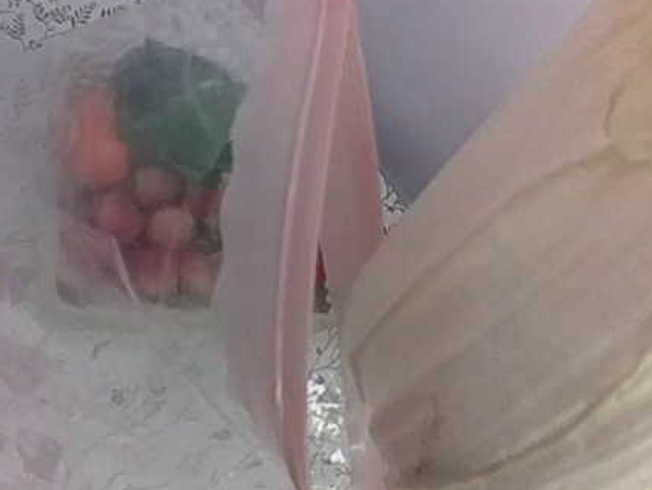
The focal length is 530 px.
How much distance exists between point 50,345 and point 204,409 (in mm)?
136

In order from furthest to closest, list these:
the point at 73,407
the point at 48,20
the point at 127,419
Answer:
the point at 48,20
the point at 127,419
the point at 73,407

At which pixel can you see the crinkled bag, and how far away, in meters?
[10, 404], 0.312 meters

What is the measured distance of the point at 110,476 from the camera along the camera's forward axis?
0.338 metres

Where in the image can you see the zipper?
(312,201)

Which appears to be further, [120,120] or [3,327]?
[120,120]

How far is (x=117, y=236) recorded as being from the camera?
1.262 feet

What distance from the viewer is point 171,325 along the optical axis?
419 millimetres

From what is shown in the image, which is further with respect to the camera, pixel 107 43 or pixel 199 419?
pixel 107 43

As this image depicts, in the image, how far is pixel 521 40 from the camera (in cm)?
56.4

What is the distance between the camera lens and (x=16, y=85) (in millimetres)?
399

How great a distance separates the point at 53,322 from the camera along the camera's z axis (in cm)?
35.6

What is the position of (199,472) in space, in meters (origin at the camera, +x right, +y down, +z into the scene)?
(-0.100, 0.181, 0.384)

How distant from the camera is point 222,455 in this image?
40.3cm

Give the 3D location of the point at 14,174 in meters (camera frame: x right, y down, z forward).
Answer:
(-0.253, -0.058, 0.374)

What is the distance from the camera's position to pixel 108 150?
396mm

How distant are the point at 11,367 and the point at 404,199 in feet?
1.747

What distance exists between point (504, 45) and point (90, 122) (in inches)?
18.43

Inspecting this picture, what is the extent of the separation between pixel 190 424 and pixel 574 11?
0.579 meters

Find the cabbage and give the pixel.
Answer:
(563, 295)
